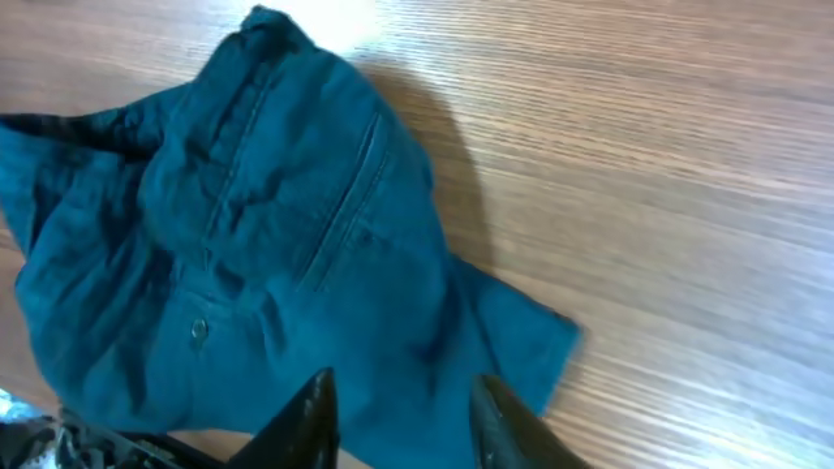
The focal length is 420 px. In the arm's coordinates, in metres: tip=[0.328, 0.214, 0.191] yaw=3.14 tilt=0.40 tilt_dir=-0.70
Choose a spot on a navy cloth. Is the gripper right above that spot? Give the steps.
Navy cloth: pixel (218, 209)
Going straight down, the gripper lands at: (506, 236)
Offset right in the image ≈ -0.139 m
Offset up in the image ≈ 0.025 m
Image right, in the arm's axes = (cos(yaw), sin(yaw)) = (cos(3.14), sin(3.14)) = (-1.000, 0.002)
Image up, in the arm's axes = (-sin(yaw), cos(yaw)) = (-0.002, -1.000)
Move = offset right · image right + offset up · image up = -0.139 · (-1.000, 0.002) + 0.025 · (-0.002, -1.000) = (0.139, -0.025) m
New position = tip + move = (0.328, 0.214) + (0.139, -0.025) = (0.467, 0.189) m
Length of the move = √(0.139² + (-0.025)²) = 0.141 m
Lined up (within 0.02 m)? 0.141 ≥ 0.02, so no
